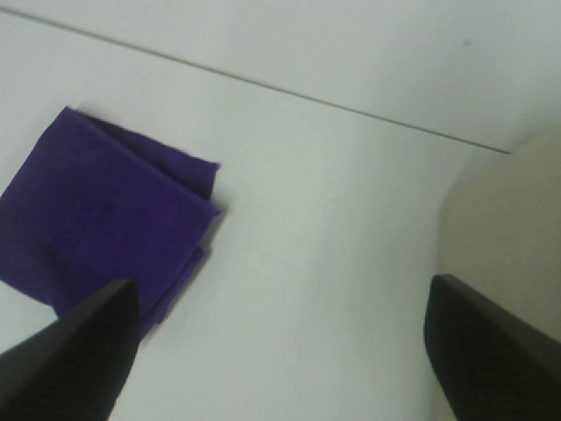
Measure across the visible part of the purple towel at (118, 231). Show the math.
Actual size ≈ 16.9 cm
Edge pixels: (6, 189), (201, 263)
Size in pixels = √((201 - 6)² + (263 - 189)²) = 209 px
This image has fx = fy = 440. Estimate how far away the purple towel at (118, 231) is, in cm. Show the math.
Depth = focal length × actual size / size in pixels = 440 × 16.9 / 209 = 35.6 cm
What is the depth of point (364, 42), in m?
0.423
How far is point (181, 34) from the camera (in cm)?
41.0
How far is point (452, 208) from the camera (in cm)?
38.6
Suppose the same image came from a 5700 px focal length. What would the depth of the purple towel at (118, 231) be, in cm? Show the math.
Depth = focal length × actual size / size in pixels = 5700 × 16.9 / 209 = 460.9 cm
